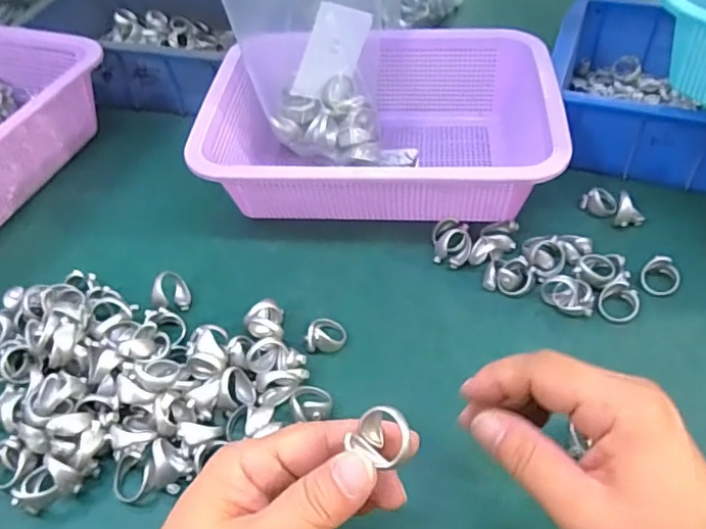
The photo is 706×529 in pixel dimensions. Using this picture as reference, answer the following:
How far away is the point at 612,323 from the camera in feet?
1.197

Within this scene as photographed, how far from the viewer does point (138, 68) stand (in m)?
0.538

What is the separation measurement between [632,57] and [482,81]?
0.505 ft

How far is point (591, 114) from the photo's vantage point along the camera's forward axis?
424 millimetres

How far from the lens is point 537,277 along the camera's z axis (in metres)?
0.388

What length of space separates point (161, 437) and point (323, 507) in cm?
14.8

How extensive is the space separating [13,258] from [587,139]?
449 millimetres

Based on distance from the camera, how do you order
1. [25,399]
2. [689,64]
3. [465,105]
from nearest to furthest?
[25,399] → [689,64] → [465,105]

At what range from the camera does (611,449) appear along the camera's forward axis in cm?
21.0

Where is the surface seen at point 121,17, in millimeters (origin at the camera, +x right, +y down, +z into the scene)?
(-258, -275, 643)

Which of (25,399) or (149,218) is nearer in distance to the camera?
(25,399)

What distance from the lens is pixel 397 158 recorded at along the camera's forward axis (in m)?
0.491

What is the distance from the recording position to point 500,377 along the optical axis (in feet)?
0.787

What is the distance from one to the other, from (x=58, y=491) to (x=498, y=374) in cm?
24.0

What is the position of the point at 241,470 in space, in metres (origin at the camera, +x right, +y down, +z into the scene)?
(-0.043, 0.080, 0.222)

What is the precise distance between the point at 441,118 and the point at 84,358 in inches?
13.84

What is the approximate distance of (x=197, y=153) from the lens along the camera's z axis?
1.321 feet

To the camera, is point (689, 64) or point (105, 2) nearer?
point (689, 64)

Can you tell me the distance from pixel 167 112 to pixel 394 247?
297 mm

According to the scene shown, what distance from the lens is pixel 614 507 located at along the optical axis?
7.99 inches

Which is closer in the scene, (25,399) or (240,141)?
(25,399)

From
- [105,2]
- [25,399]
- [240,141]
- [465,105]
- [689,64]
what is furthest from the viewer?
[105,2]

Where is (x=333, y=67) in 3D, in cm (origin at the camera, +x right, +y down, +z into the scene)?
(-1.5, -15.6, 45.1)
